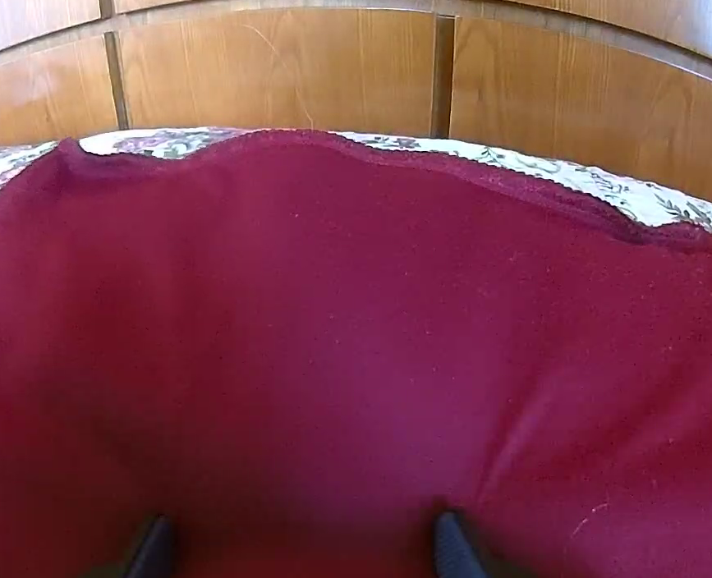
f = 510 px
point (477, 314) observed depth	142 mm.
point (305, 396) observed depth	122 mm.
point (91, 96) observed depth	558 mm.
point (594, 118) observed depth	432 mm.
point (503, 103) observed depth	455 mm.
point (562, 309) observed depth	145 mm.
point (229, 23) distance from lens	481 mm.
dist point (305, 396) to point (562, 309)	82 mm.
